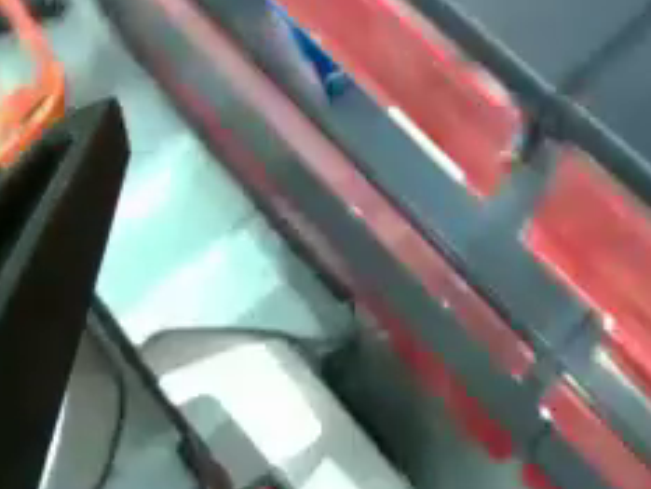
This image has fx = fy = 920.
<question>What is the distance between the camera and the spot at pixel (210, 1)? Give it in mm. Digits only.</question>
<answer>790</answer>
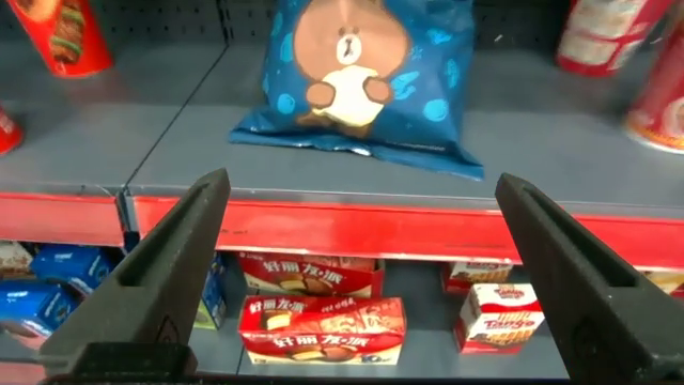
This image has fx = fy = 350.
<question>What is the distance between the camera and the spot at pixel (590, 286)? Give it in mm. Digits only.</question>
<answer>78</answer>
